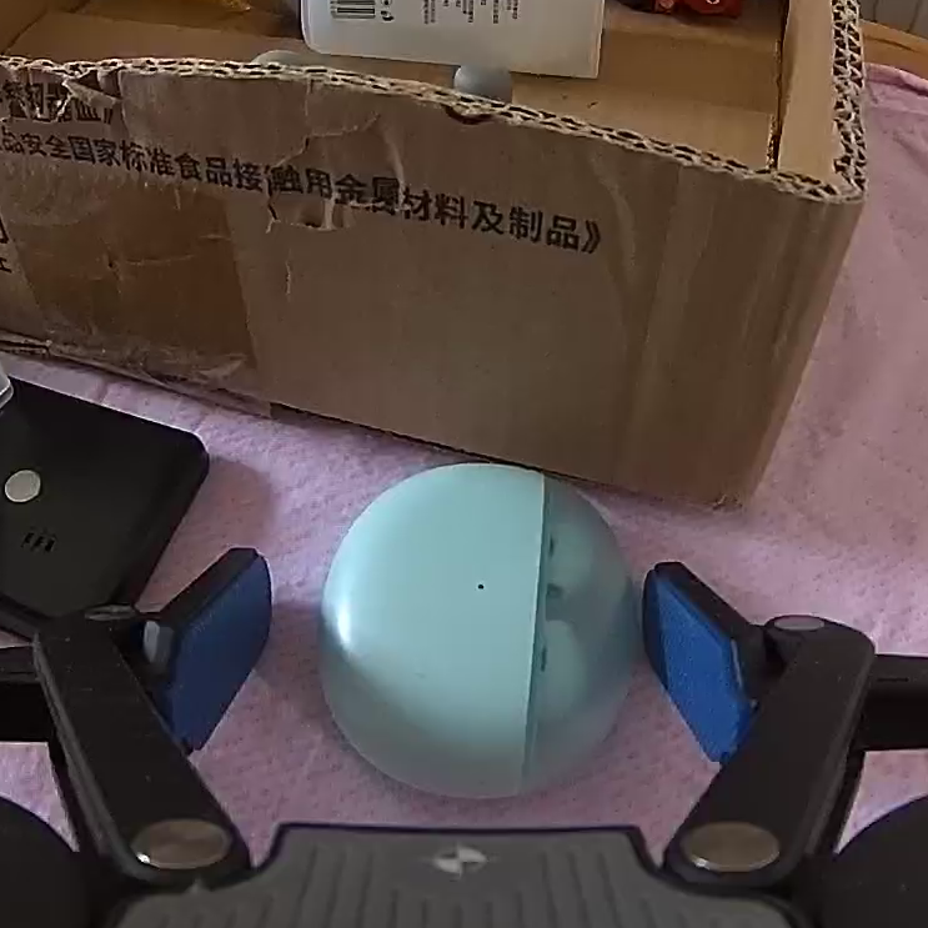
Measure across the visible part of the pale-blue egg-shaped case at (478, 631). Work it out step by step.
True size ≈ 4.8 cm
Edges: (320, 631), (640, 631)
Size in the image = 640 - 320 = 320 px
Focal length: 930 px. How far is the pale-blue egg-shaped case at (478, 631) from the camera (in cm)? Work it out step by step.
Distance = focal length · true size / size in the image = 930 · 4.8 / 320 = 13.9 cm
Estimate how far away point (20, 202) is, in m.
0.167
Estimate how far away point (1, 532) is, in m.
0.160
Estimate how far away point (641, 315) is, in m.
0.143
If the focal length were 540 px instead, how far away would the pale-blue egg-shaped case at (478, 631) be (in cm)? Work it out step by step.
Distance = focal length · true size / size in the image = 540 · 4.8 / 320 = 8.1 cm
